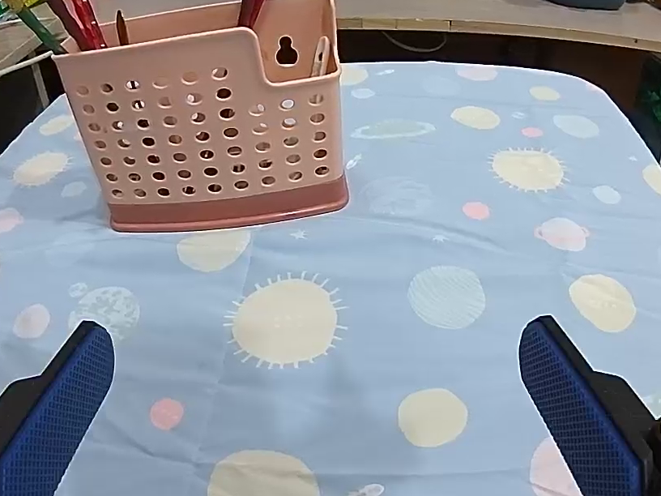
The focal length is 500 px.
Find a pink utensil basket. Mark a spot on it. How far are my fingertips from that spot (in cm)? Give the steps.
Where the fingertips would meet: pixel (321, 324), depth ≈ 12.9 cm
Pink utensil basket: pixel (207, 122), depth ≈ 31.3 cm
Ahead = object depth - fingertip depth = 31.3 - 12.9 = 18.4 cm
Right of the fingertips ≈ -7.1 cm
Down from the fingertips ≈ -7.7 cm
Total distance = sqrt(ahead^2 + right^2 + down^2) = sqrt(18.4^2 + (-7.1)^2 + (-7.7)^2) = 21.2 cm
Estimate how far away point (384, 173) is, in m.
0.397
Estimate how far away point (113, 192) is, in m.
0.350
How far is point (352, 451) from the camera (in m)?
0.220
